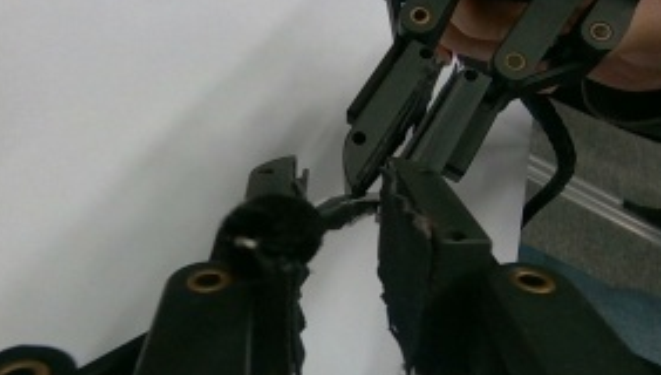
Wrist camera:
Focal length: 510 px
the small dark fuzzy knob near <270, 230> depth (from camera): 8 cm
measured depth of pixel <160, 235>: 21 cm
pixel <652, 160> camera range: 143 cm
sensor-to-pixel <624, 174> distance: 135 cm
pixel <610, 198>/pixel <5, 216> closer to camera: pixel <5, 216>
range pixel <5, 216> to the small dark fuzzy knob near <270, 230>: 17 cm
